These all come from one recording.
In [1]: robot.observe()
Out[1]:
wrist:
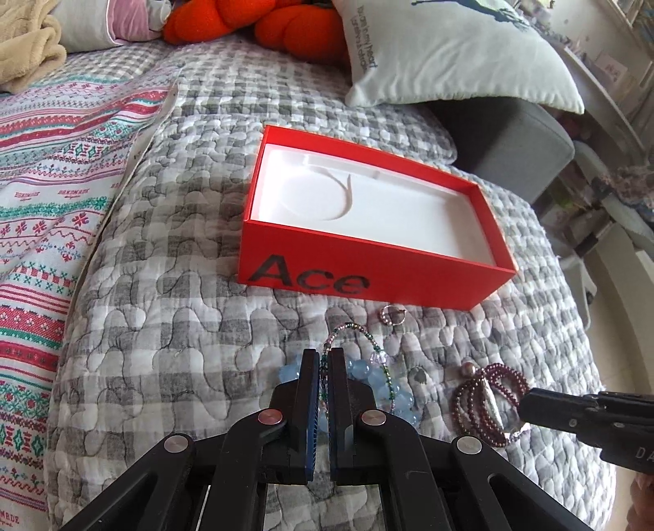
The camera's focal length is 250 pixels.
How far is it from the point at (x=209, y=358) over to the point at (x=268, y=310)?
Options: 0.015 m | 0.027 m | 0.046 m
0.046 m
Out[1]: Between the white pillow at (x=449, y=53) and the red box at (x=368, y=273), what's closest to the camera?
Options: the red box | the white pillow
the red box
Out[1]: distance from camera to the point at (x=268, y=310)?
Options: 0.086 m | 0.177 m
0.177 m
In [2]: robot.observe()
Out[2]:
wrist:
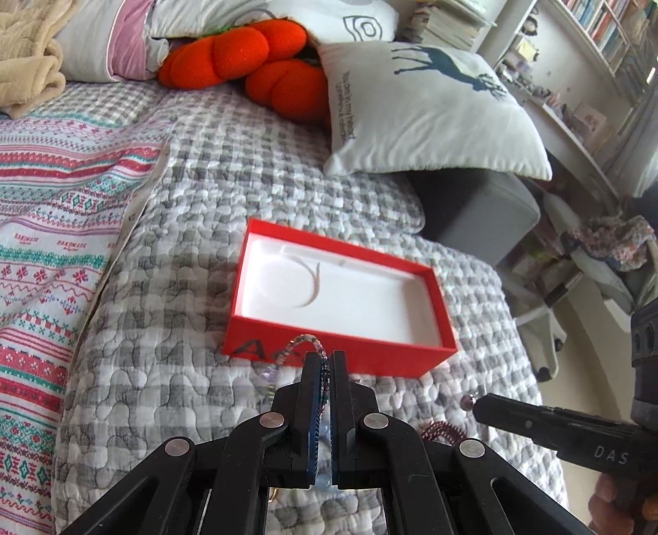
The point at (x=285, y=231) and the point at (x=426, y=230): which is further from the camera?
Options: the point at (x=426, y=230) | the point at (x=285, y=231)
the point at (x=426, y=230)
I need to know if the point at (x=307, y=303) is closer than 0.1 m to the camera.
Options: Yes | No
No
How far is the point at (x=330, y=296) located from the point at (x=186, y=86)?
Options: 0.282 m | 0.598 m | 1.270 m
0.598 m
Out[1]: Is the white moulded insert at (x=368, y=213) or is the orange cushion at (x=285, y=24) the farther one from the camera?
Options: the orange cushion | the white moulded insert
the orange cushion
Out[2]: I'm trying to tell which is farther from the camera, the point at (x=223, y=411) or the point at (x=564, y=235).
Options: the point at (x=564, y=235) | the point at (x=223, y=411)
the point at (x=564, y=235)
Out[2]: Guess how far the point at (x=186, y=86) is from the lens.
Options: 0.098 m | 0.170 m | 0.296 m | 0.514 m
0.514 m
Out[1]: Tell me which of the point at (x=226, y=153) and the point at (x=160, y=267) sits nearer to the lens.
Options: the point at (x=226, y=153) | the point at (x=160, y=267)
the point at (x=160, y=267)
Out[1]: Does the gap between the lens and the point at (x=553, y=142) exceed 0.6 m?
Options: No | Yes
No
